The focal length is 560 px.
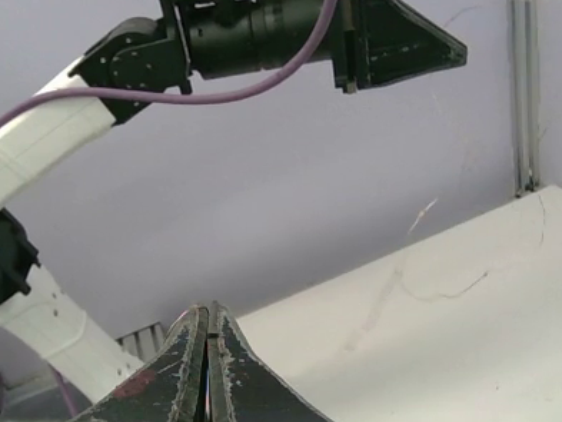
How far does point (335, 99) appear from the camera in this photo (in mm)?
913

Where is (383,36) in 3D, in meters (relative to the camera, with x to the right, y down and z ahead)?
(0.075, -0.129, 0.433)

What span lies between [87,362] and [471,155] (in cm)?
76.9

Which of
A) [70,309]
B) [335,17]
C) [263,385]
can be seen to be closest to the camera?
[263,385]

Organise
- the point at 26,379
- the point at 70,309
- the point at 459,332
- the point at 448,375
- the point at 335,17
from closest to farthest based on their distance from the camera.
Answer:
the point at 335,17 < the point at 70,309 < the point at 448,375 < the point at 459,332 < the point at 26,379

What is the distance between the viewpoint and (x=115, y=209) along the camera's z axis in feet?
2.82

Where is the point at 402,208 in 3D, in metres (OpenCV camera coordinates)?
(0.218, -0.004, 1.048)

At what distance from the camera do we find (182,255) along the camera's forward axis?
93.5cm

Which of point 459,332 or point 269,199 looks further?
point 269,199

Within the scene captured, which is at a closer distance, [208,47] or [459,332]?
[208,47]

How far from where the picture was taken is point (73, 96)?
0.42m

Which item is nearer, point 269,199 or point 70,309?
point 70,309

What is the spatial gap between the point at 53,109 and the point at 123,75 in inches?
2.58

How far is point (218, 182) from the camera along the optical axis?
90.2 centimetres

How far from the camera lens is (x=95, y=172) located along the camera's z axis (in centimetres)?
82.7

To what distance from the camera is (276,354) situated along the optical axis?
836 millimetres

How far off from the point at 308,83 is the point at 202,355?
32.07 inches

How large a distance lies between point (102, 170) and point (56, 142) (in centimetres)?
39.4

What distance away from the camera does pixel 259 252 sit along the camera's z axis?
3.232 ft

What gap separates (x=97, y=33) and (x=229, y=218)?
35.7 centimetres

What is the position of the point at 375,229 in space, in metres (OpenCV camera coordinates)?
(0.170, 0.035, 1.047)

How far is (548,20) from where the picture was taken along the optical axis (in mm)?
921

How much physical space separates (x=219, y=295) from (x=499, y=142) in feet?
1.89
